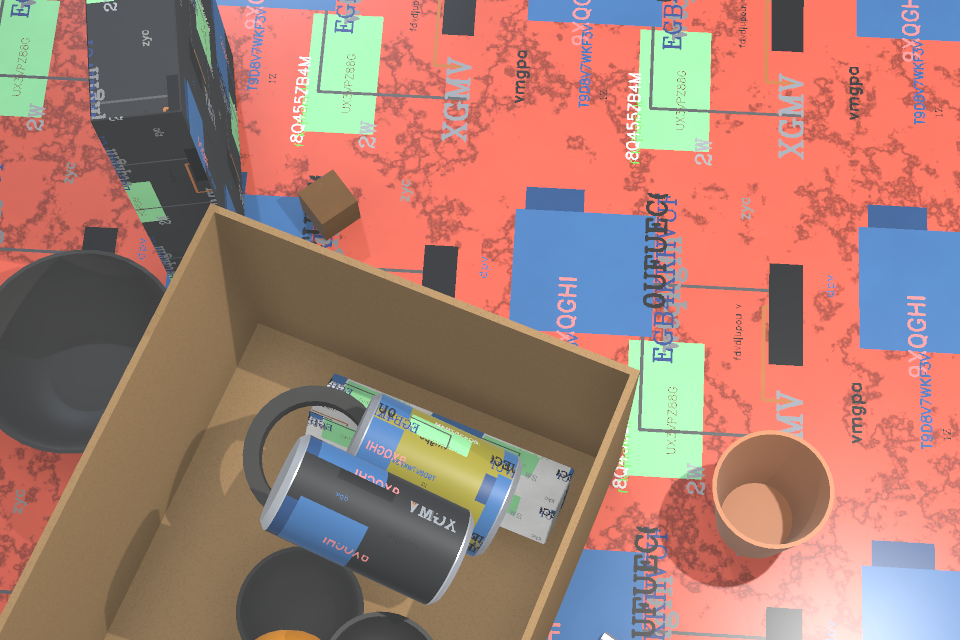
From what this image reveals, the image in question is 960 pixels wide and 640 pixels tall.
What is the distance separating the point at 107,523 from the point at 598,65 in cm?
54.5

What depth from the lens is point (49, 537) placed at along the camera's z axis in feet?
3.524

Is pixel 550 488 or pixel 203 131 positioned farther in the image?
pixel 550 488

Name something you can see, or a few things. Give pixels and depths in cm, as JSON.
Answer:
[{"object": "block", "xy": [329, 204], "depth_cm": 134.8}, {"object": "cup", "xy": [771, 493], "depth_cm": 129.7}]

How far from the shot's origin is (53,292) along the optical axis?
1.334 meters

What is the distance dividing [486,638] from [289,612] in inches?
5.65

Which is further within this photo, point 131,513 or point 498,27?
point 498,27

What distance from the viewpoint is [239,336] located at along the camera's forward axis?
4.302ft

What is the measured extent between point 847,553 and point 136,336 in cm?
55.8

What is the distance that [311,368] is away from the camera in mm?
1335

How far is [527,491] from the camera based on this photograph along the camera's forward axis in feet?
4.096

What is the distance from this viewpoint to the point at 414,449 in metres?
1.142

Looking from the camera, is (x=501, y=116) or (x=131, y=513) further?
(x=501, y=116)

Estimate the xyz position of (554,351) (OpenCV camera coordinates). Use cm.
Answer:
(4.8, 2.0, 112.1)

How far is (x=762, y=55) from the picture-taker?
1.422m

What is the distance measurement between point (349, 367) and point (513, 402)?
0.144 m

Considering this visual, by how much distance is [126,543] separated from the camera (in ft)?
4.045

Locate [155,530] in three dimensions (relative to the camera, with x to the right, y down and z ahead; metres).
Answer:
(-0.239, 0.155, 1.291)
